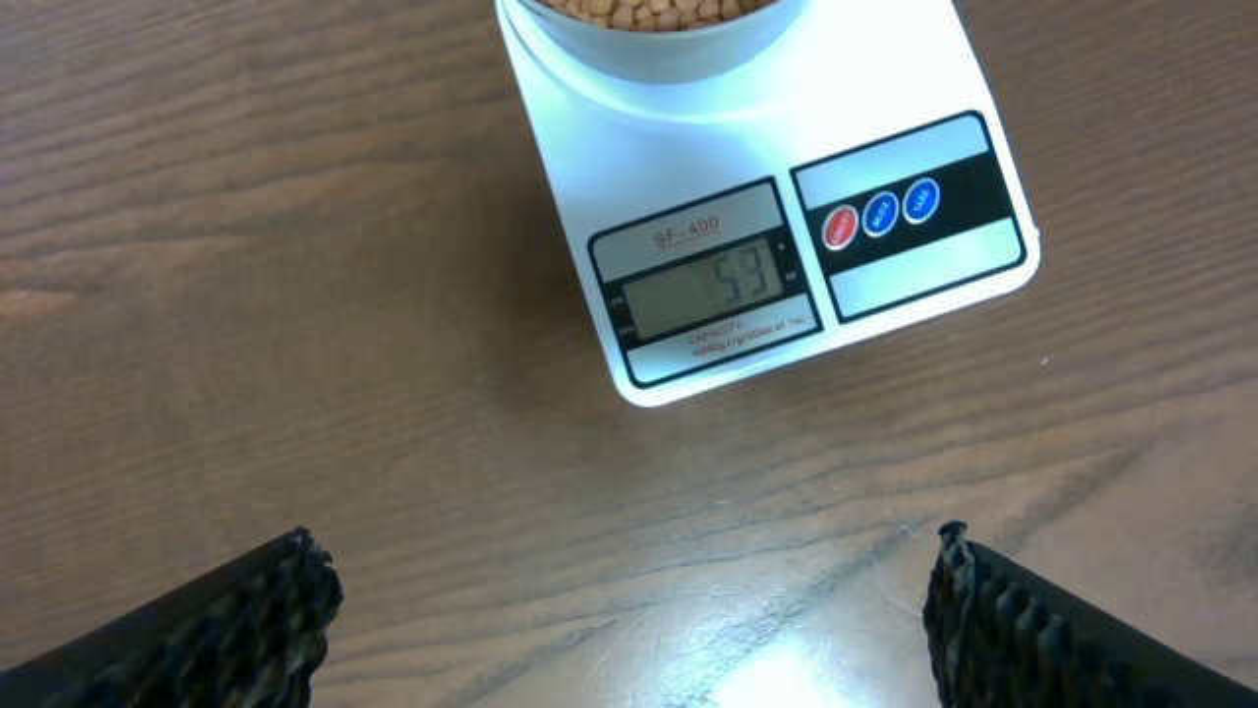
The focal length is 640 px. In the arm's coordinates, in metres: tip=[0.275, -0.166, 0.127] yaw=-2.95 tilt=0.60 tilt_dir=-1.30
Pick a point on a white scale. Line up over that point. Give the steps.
White scale: at (765, 217)
Spot straight below the gripper: (650, 503)
Gap right in the picture ≈ 0.039 m
Gap up in the picture ≈ 0.097 m
Picture right, in the arm's axes = (cos(yaw), sin(yaw)) = (cos(-2.95), sin(-2.95)) = (-0.982, -0.190)
Picture up, in the arm's axes = (-sin(yaw), cos(yaw)) = (0.190, -0.982)
Move = gap right · picture right + gap up · picture up = 0.039 · (-0.982, -0.190) + 0.097 · (0.190, -0.982) = (-0.020, -0.103) m
Goal = tip + move = (0.275, -0.166) + (-0.020, -0.103) = (0.255, -0.269) m
Distance to move = √((-0.020)² + (-0.103)²) = 0.105 m
Lined up before moving (within 0.02 m)? 0.105 ≥ 0.02, so no
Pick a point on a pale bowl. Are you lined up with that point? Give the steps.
Pale bowl: at (649, 44)
Spot straight below the gripper: (650, 503)
Gap right in the picture ≈ 0.000 m
Gap up in the picture ≈ 0.128 m
Picture right, in the arm's axes = (cos(yaw), sin(yaw)) = (cos(-2.95), sin(-2.95)) = (-0.982, -0.190)
Picture up, in the arm's axes = (-sin(yaw), cos(yaw)) = (0.190, -0.982)
Move = gap right · picture right + gap up · picture up = 0.000 · (-0.982, -0.190) + 0.128 · (0.190, -0.982) = (0.024, -0.126) m
Goal = tip + move = (0.275, -0.166) + (0.024, -0.126) = (0.299, -0.292) m
Distance to move = √(0.024² + (-0.126)²) = 0.128 m
Lined up (within 0.02 m)? 0.128 ≥ 0.02, so no
